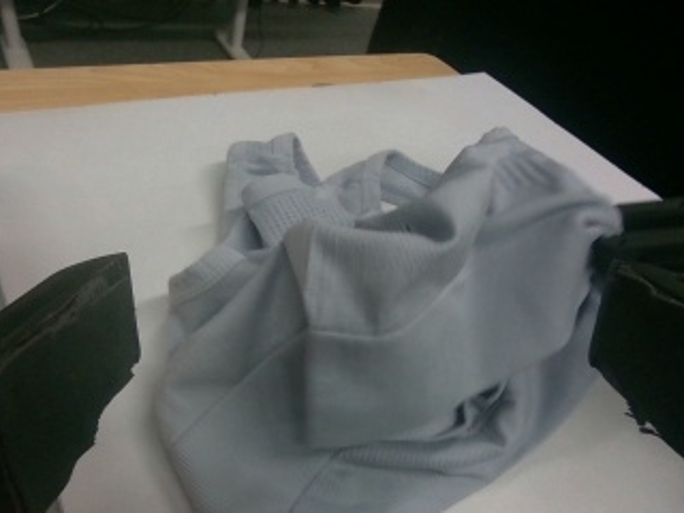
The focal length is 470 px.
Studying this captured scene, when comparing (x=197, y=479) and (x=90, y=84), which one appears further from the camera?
(x=90, y=84)

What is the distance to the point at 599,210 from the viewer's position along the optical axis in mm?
219

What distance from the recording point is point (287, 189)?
0.276 meters

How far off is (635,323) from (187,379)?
0.587 feet

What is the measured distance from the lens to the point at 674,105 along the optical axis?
30.32 inches

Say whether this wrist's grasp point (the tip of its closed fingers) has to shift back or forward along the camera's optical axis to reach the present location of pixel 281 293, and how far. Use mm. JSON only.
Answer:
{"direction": "forward", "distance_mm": 90}

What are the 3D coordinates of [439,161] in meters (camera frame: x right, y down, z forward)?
(0.092, -0.090, 0.446)

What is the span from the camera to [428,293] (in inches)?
8.04

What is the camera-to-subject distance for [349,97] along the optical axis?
48.6 cm

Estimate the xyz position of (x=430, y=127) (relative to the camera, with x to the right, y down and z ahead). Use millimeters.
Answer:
(92, -135, 489)

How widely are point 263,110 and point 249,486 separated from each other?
0.326 metres

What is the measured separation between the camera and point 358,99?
0.488 meters

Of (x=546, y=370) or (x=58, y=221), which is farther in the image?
(x=58, y=221)

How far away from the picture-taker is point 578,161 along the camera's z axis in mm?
529

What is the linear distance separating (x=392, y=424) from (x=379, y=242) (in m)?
0.080

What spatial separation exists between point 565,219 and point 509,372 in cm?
7.6

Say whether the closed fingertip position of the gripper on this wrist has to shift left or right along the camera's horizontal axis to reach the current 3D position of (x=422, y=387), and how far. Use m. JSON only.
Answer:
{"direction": "right", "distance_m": 0.030}

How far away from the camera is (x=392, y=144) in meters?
0.443

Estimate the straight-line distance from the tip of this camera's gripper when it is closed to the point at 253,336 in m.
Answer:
0.106

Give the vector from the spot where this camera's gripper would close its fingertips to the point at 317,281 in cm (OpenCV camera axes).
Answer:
(-1.5, 0.3, 8.2)

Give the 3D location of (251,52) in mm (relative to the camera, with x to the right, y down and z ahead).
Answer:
(-360, -807, 1815)

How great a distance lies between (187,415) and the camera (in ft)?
0.663

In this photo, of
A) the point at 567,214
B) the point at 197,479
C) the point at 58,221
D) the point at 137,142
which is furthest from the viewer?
the point at 137,142

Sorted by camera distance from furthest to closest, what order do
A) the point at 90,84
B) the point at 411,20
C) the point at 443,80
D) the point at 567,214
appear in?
the point at 411,20 → the point at 443,80 → the point at 90,84 → the point at 567,214

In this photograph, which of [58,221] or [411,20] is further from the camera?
[411,20]

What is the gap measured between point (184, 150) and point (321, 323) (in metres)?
0.221

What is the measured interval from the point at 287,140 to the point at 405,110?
0.683ft
